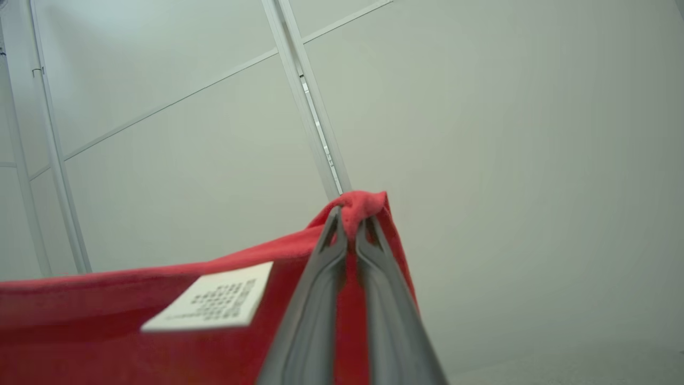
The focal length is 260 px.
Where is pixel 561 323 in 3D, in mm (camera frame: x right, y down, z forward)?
(493, 295, 569)

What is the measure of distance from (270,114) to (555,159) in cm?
70.1

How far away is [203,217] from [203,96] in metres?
0.347

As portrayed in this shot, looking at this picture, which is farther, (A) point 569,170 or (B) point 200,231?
(B) point 200,231

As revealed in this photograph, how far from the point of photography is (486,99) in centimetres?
61.0

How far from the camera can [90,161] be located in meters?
0.818

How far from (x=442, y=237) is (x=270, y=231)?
44.6 cm

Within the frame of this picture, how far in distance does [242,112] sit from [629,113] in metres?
0.927

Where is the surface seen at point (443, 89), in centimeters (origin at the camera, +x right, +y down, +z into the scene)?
(24.7, -24.6, 62.9)

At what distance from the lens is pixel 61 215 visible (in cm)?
83.5

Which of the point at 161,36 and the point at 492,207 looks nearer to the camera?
the point at 492,207

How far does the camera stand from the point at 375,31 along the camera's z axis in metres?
0.662

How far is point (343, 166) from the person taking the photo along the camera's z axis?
26.69 inches

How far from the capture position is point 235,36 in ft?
2.394

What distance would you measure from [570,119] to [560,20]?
0.229 m

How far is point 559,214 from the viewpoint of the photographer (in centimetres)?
57.7

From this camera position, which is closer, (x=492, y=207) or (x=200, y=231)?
(x=492, y=207)

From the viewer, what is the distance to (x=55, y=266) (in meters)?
0.840

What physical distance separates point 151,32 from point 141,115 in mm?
256

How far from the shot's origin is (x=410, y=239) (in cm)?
64.4

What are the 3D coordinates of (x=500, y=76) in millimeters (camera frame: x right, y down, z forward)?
(371, -268, 603)
